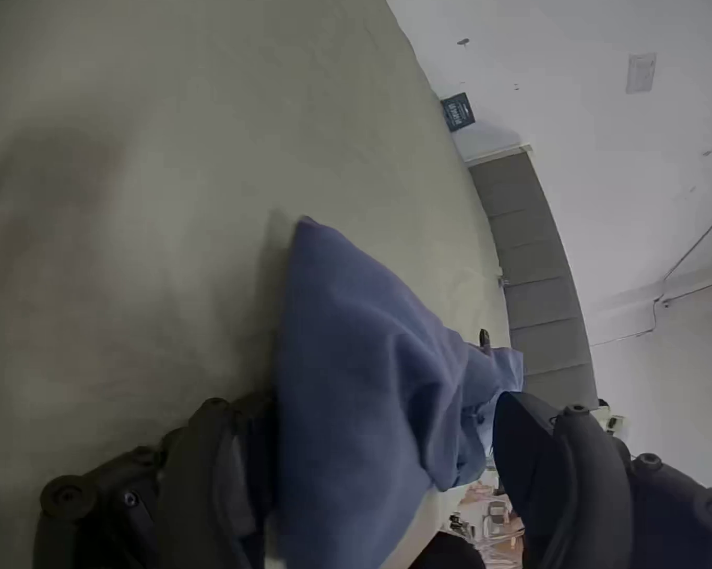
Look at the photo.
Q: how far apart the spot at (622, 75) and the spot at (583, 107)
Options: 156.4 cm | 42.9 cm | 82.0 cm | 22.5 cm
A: 22.5 cm
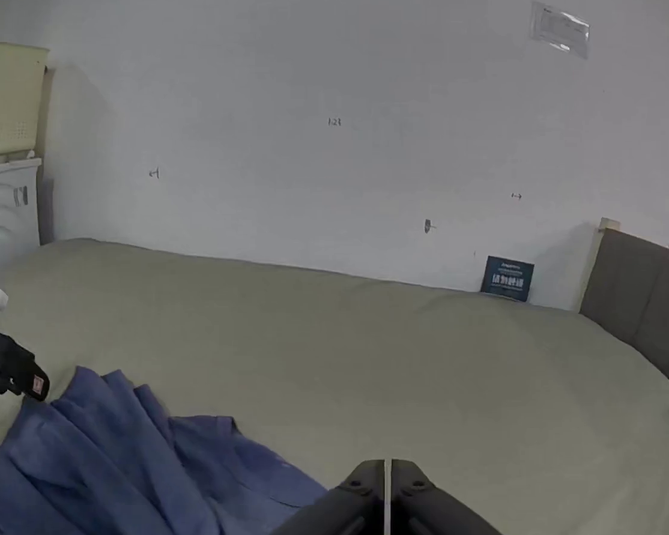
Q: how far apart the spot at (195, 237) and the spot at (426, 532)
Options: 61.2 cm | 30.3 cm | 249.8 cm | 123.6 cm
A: 123.6 cm
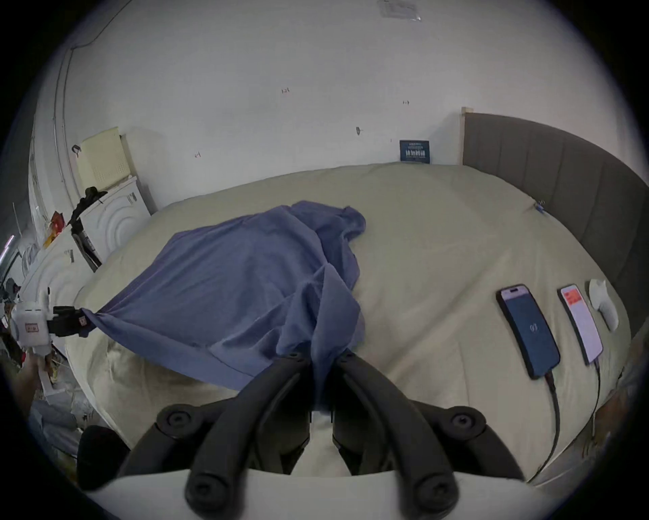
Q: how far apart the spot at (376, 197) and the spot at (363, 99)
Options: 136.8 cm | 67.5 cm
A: 67.5 cm
